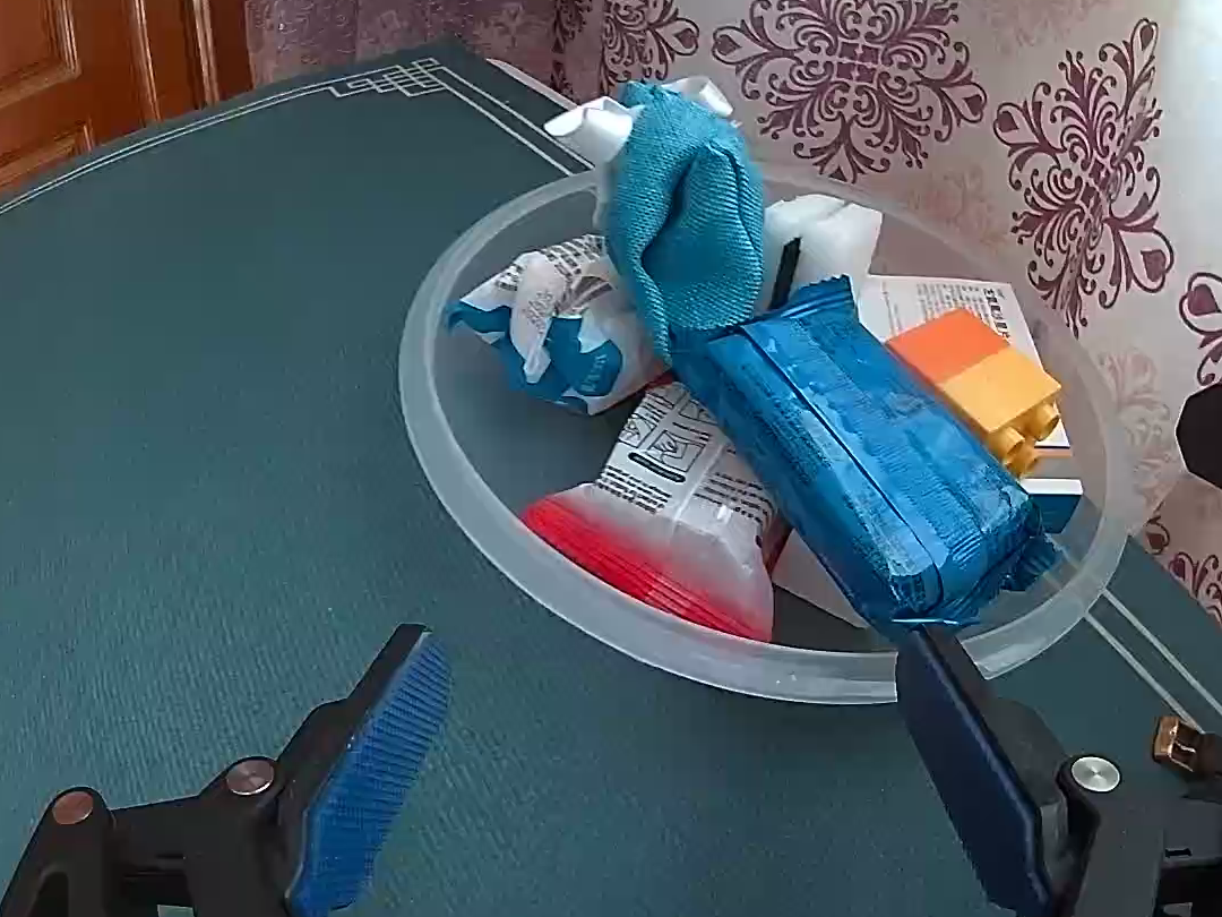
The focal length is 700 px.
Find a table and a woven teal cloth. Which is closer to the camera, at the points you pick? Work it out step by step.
Table: pixel (105, 439), depth ≈ 18.0 cm
Woven teal cloth: pixel (690, 224), depth ≈ 16.0 cm
Depths: 16.0 < 18.0
Answer: woven teal cloth
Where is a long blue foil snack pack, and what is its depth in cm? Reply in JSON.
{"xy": [854, 464], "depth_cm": 14.5}
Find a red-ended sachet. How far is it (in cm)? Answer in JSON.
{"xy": [661, 540], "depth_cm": 16.0}
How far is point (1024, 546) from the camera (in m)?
0.14
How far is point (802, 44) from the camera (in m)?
0.30
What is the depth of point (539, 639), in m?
0.16
